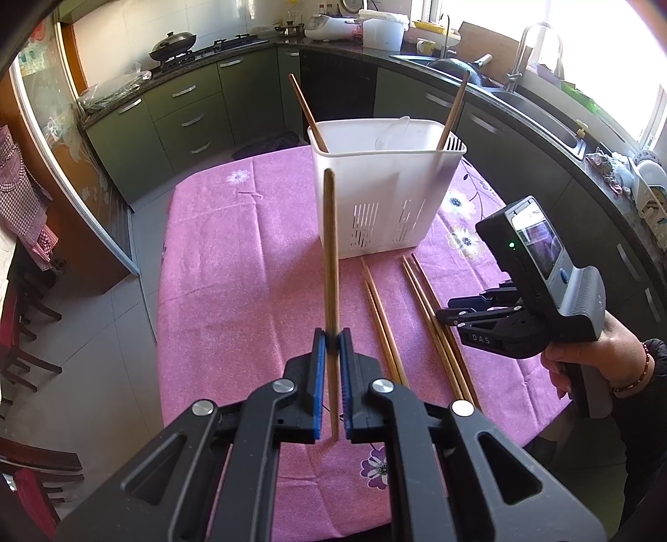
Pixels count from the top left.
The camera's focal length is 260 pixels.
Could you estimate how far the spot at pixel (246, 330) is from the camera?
About 27.3 cm
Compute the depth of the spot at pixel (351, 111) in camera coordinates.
About 105.8 cm
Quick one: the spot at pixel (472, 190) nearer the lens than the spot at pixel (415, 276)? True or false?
False
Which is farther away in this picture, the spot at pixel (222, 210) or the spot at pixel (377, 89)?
The spot at pixel (377, 89)
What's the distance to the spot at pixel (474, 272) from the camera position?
About 31.4 cm
